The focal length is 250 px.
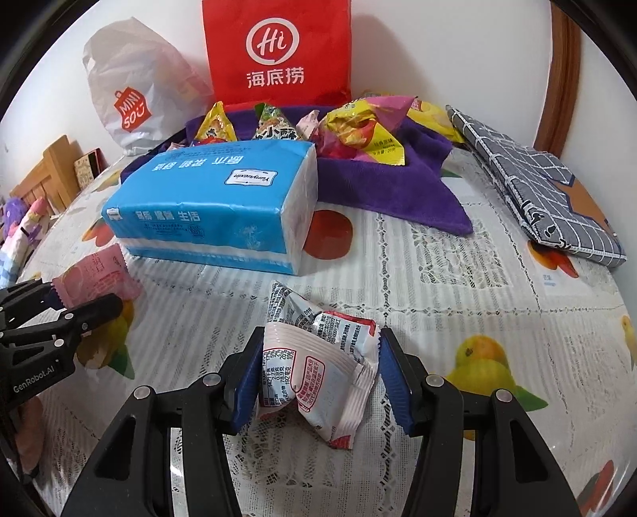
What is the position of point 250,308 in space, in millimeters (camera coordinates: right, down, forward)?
(-42, 22, 137)

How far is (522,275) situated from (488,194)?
117 mm

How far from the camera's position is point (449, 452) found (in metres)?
0.042

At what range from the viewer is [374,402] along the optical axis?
10.2 centimetres

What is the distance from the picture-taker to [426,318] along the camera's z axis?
0.131 metres

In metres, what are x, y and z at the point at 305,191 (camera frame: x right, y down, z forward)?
(-0.011, -0.050, 0.149)

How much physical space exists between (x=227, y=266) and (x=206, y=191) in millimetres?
54

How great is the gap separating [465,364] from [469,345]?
1.3cm

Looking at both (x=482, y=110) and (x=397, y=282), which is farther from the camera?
(x=482, y=110)

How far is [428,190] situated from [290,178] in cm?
11.3

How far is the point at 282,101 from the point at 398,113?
223 millimetres

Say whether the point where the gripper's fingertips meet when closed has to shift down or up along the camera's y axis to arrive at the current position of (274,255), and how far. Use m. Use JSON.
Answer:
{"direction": "up", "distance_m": 0.045}

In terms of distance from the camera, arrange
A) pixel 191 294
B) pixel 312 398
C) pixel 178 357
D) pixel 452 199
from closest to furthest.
pixel 312 398
pixel 178 357
pixel 191 294
pixel 452 199

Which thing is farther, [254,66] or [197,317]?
[254,66]

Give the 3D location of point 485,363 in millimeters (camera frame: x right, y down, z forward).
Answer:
(92, 53, 110)

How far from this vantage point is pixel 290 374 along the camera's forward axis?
8.4cm

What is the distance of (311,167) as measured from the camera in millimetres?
157

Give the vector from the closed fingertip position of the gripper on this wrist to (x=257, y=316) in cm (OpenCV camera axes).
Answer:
(-3.8, -1.1, 0.4)

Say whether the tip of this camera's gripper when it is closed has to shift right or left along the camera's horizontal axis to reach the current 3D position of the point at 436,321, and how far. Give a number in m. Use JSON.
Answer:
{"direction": "right", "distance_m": 0.065}

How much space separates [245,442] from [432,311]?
12.2 cm

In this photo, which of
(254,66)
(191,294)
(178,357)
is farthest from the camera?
(254,66)

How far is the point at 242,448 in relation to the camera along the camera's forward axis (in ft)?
0.277

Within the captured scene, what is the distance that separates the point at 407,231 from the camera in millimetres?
178

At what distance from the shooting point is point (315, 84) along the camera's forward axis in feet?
0.933

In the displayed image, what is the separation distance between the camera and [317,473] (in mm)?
79

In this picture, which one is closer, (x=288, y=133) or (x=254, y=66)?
(x=288, y=133)

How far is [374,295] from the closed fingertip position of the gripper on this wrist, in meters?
0.039
